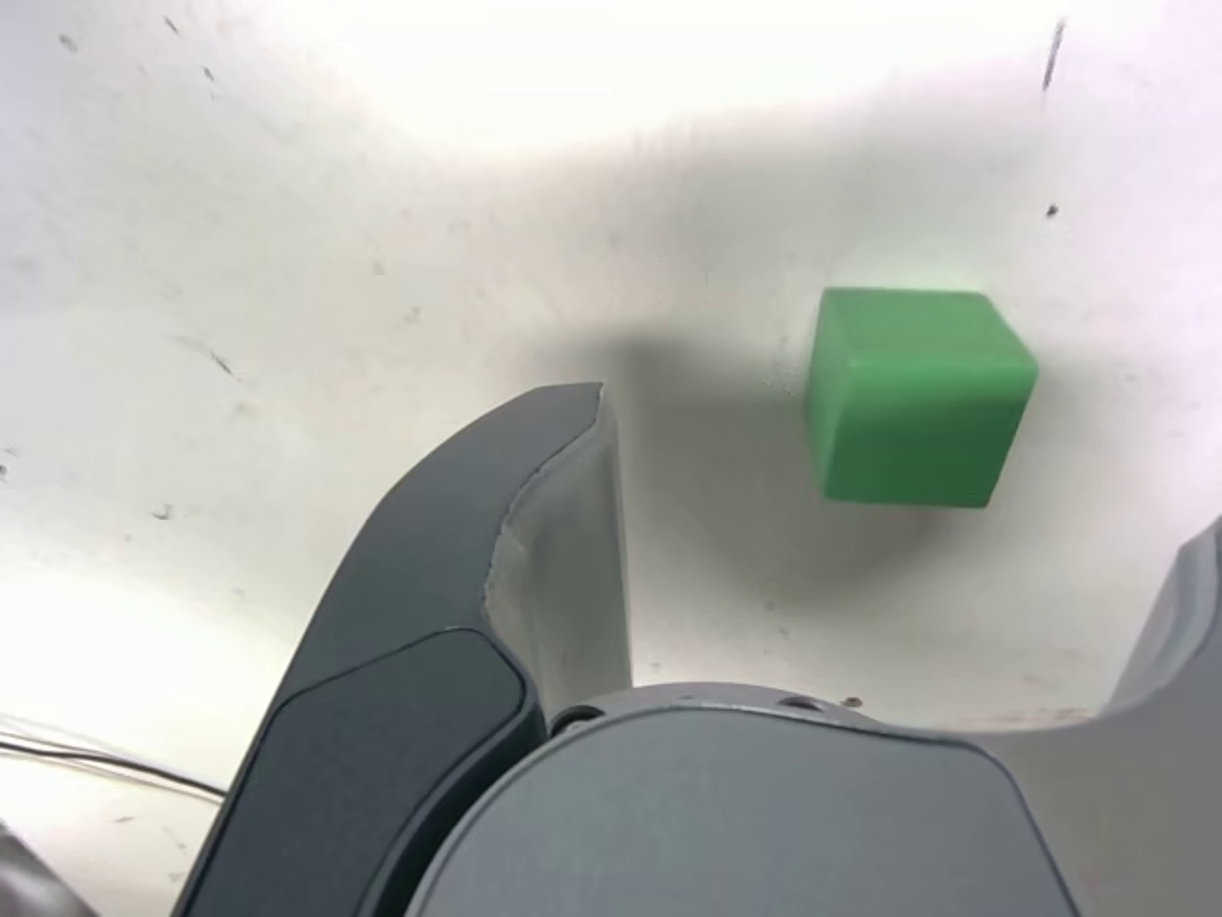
1. Who's closer to the camera, the white worktop at column 344, row 230 or the green cube at column 917, row 394?
The green cube
2. check: width of the green cube at column 917, row 394 < 11 centimeters?
Yes
3. how far is it the green cube at column 917, row 394 to the white worktop at column 344, row 230
Roughly is fine.
15 centimeters
